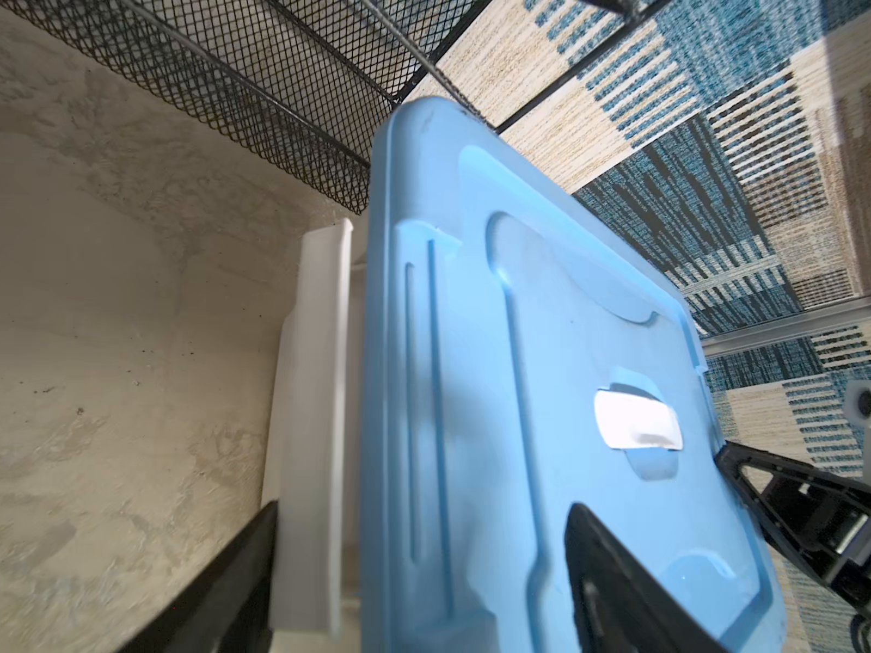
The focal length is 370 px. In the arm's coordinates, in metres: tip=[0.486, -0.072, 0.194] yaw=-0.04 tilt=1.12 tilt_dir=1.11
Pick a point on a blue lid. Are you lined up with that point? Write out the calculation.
Blue lid: pixel (520, 314)
Spot straight below the gripper: (425, 526)
Offset right in the picture: about 0.039 m
Offset up in the picture: about 0.067 m
Picture right, in the arm's axes = (cos(yaw), sin(yaw)) = (cos(-0.04), sin(-0.04)) = (0.999, -0.040)
Picture up, in the arm's axes = (-sin(yaw), cos(yaw)) = (0.040, 0.999)
Move = offset right * picture right + offset up * picture up = 0.039 * (0.999, -0.040) + 0.067 * (0.040, 0.999) = (0.042, 0.065) m
New position = tip + move = (0.486, -0.072) + (0.042, 0.065) = (0.528, -0.007) m
Length of the move = sqrt(0.042^2 + 0.065^2) = 0.077 m
Lined up (within 0.02 m)? 0.077 >= 0.02, so no
